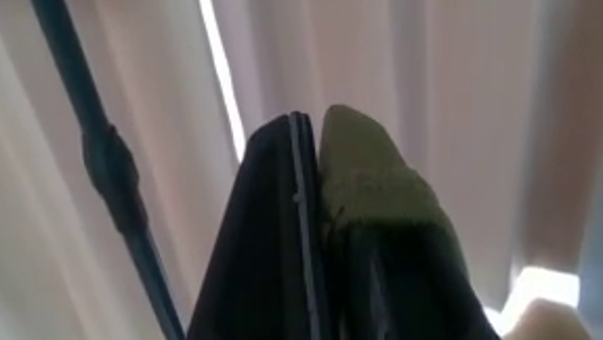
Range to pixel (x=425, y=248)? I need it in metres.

Pixel (x=425, y=248) sits about 0.104 metres away.

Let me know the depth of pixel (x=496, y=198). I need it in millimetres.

Roughly 1026 millimetres from the viewpoint.

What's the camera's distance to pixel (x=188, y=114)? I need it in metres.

That's 0.806 metres.

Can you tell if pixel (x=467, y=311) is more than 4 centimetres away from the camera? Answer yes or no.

Yes.

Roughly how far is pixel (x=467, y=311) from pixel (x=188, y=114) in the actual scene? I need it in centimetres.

My estimate is 73.4 centimetres.

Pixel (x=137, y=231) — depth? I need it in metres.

It's roughly 0.505 metres from the lens.

